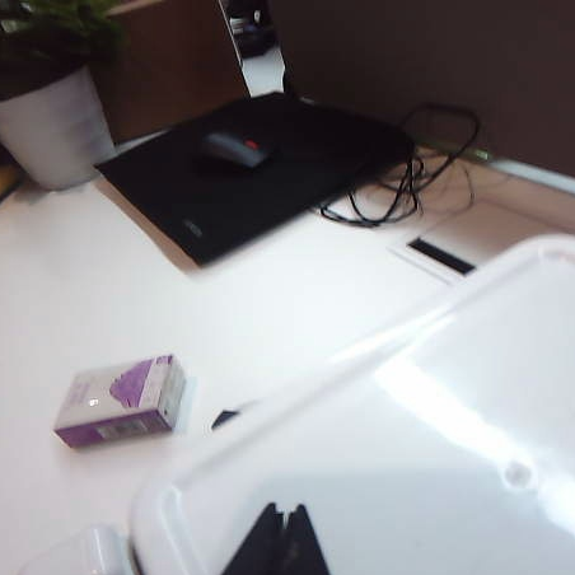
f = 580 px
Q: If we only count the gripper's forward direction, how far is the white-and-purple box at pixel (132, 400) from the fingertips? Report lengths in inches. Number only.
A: 9.2
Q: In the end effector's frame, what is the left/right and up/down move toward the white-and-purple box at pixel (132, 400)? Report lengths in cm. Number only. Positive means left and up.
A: +13.6, -17.8
